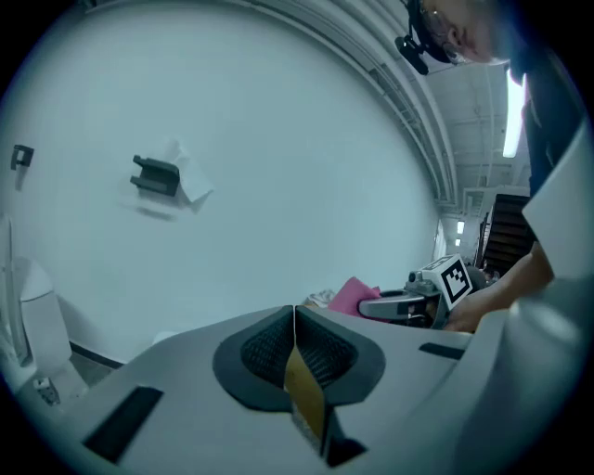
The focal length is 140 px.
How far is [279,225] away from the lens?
0.626m

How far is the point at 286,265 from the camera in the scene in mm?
667

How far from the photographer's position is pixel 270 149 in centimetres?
55.3

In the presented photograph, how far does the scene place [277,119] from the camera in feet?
1.776

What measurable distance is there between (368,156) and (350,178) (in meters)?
0.309

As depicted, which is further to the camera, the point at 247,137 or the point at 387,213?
the point at 387,213

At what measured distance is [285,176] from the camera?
0.604m

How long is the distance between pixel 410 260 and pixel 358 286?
1981 millimetres

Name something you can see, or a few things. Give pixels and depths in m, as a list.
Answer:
- pink cloth (352, 293): 0.206 m

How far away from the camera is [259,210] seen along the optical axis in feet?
1.876

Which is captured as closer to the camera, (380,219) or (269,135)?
(269,135)

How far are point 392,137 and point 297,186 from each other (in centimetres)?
126.5

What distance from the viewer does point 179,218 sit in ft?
1.406

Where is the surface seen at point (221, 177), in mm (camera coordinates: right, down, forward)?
(-284, -230, 480)

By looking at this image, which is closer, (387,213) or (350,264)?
(350,264)

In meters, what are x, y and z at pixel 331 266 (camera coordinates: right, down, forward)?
(0.219, 0.177, 0.814)

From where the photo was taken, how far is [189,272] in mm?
467

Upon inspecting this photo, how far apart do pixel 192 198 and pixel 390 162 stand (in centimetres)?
147.1
